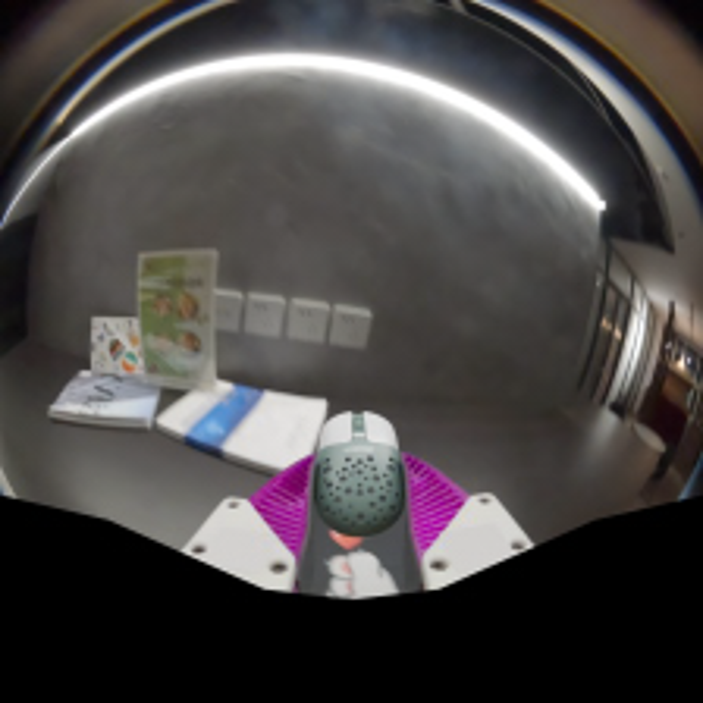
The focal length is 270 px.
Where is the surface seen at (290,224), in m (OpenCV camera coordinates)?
(-0.149, -0.305, 0.604)

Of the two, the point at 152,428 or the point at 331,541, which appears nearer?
the point at 331,541

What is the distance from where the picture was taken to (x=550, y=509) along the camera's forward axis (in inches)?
14.98

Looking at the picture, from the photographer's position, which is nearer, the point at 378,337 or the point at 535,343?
the point at 378,337

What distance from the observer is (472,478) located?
49.6 cm

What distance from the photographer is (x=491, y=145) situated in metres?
0.589

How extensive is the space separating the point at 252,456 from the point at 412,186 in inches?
28.38

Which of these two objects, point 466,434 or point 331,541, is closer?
point 331,541

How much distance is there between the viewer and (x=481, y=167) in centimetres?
61.3

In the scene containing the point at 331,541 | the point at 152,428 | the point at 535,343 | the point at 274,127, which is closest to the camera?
the point at 331,541

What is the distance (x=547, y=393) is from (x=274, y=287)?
3.627 ft

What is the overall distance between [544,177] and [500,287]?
19.85 inches

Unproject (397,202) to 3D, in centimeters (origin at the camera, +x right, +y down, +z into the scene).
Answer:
(11.5, -37.9, 62.4)

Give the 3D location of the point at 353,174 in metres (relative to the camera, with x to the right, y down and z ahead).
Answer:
(0.003, -0.440, 0.584)

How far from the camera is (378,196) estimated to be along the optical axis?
612mm

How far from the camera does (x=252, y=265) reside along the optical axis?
0.619 meters

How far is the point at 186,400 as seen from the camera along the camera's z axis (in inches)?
21.22

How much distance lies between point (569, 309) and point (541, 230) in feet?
1.135

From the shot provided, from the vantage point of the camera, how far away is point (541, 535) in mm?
316

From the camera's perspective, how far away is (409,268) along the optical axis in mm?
684

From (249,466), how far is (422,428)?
0.443m

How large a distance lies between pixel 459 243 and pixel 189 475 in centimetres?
82.7

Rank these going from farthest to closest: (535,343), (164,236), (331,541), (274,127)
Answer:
(535,343)
(164,236)
(274,127)
(331,541)
